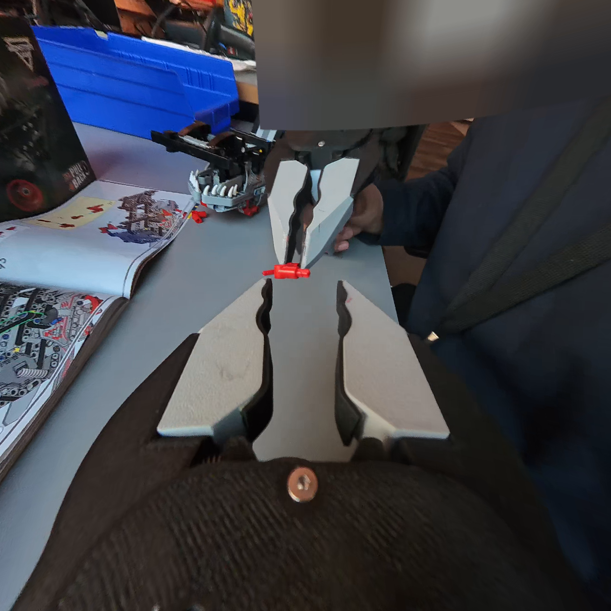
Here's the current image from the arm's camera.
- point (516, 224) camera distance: 177 mm
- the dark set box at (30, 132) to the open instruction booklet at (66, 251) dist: 132 mm
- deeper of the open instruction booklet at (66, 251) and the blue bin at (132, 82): The blue bin
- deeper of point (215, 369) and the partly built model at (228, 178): The partly built model at (228, 178)
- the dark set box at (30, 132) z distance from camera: 238 mm
